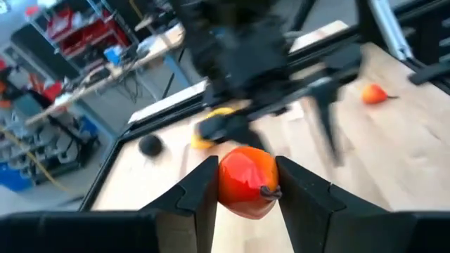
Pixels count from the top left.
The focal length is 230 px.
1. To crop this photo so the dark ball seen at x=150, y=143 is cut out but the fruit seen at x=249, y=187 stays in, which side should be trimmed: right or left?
left
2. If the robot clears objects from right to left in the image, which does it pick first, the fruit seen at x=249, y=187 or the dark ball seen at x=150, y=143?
the fruit
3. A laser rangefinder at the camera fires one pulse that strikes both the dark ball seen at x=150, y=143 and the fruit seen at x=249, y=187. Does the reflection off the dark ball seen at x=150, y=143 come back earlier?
no
